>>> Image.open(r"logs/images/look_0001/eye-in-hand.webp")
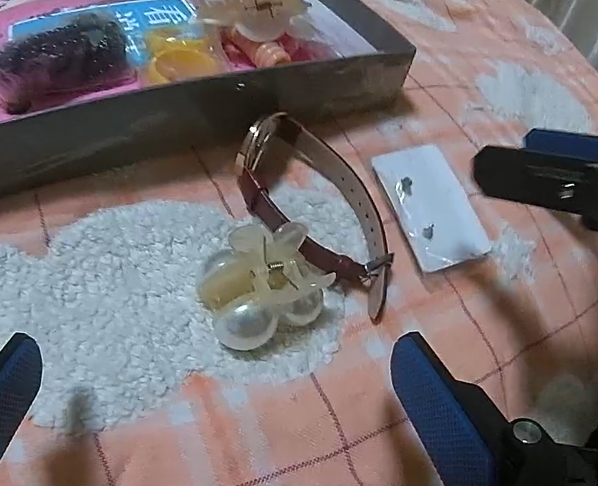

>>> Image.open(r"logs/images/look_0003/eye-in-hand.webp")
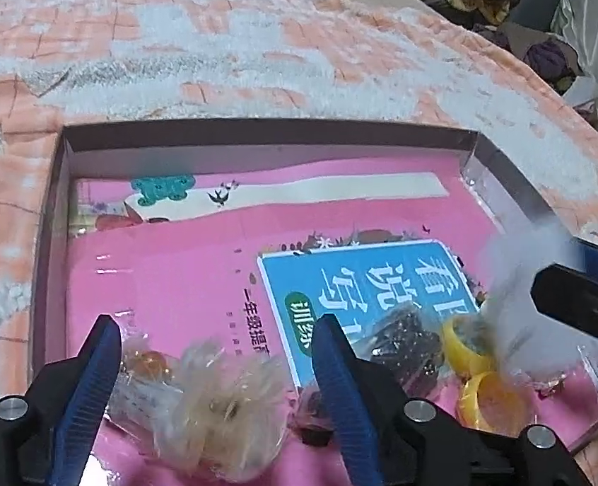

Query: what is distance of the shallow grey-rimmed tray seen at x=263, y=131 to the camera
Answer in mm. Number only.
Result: 256
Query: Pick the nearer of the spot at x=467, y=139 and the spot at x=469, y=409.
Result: spot at x=469, y=409
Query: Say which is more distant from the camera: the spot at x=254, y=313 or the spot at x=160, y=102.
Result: spot at x=160, y=102
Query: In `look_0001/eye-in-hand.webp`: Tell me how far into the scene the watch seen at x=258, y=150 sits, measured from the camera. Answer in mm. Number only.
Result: 178
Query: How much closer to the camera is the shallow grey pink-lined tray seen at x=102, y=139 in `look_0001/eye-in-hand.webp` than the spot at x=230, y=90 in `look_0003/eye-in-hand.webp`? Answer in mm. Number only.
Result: 188
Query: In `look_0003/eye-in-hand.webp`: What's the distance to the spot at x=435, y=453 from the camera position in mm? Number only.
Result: 69
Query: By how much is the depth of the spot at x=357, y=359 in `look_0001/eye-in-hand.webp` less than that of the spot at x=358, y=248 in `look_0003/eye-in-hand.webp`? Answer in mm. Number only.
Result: 83
